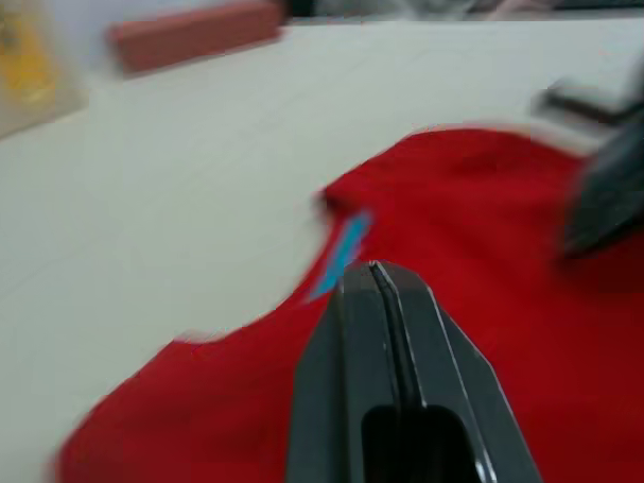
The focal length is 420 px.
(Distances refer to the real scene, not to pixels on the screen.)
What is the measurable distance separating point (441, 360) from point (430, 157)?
181mm

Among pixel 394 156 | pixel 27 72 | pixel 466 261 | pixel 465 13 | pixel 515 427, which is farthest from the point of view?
pixel 465 13

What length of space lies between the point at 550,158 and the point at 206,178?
0.701 feet

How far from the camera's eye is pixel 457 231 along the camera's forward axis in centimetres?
17.5

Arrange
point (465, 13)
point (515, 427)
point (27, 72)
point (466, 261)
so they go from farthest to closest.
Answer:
point (465, 13) > point (27, 72) > point (466, 261) > point (515, 427)

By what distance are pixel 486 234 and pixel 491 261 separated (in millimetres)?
15

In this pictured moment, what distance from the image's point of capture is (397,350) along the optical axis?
6.4 centimetres

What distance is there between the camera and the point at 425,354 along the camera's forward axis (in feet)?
0.21

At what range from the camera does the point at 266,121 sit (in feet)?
1.22

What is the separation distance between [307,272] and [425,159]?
0.10 metres

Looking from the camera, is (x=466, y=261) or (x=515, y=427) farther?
(x=466, y=261)

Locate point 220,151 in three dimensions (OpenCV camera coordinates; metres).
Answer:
(-0.080, -0.071, 0.330)

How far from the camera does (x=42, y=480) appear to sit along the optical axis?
0.426 feet

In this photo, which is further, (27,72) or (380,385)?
(27,72)

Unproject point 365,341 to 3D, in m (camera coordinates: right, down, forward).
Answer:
(0.007, 0.016, 0.065)

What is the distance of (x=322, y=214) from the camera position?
0.764ft

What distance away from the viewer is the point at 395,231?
0.18 metres

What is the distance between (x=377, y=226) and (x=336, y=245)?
2.0 cm

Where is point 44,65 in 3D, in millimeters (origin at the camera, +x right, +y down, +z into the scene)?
(-258, -164, 385)

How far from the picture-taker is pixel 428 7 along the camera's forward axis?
2.819ft

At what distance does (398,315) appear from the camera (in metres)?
0.07

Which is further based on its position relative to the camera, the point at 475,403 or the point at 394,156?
the point at 394,156
